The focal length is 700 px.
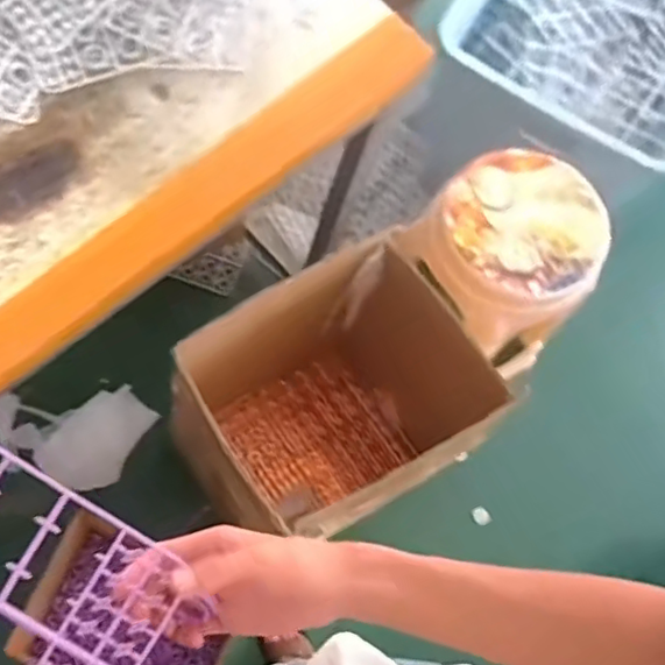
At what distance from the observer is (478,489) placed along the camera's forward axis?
2.073m

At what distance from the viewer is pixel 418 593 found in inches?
17.85

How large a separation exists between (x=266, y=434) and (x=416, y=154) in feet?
2.182

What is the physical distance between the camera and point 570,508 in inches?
78.78

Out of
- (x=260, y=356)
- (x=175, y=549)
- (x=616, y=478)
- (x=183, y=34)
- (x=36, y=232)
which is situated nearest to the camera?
(x=175, y=549)

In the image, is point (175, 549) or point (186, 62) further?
point (186, 62)

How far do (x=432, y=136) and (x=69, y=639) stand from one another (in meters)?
1.372

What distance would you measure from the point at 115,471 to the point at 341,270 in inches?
22.04

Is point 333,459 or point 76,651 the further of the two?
point 333,459

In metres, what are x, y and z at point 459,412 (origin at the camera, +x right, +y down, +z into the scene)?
(0.207, 0.153, 1.282)

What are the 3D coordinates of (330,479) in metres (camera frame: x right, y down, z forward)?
(-0.010, 0.298, 1.390)

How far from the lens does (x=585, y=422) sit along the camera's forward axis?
1945 mm

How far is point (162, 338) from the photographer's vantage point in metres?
1.483

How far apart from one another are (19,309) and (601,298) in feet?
4.757

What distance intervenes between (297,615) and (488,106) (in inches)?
47.70

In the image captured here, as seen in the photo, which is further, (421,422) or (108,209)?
(421,422)

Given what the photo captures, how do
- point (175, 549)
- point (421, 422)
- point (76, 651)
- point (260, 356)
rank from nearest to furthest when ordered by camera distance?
point (76, 651) < point (175, 549) < point (260, 356) < point (421, 422)

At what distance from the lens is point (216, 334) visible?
1078 millimetres

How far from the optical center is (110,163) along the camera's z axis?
88.2 centimetres

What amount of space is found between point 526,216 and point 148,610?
1076mm

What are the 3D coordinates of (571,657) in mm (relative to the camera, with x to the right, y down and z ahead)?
(142, 198, 427)

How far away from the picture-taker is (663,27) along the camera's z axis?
1.608 metres

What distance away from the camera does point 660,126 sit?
4.917 ft
